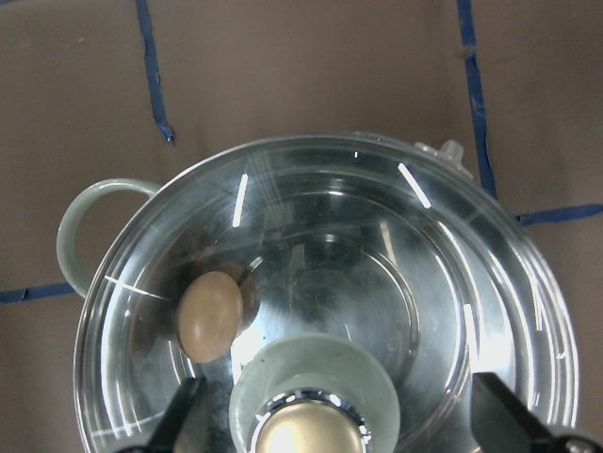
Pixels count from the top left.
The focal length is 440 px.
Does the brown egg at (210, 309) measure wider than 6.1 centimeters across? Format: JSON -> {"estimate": false}
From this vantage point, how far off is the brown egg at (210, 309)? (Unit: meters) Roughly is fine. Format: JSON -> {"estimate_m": 0.28}
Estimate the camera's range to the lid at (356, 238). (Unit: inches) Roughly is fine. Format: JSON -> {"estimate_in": 12}
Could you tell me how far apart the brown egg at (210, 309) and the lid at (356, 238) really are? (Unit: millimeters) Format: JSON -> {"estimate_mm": 106}
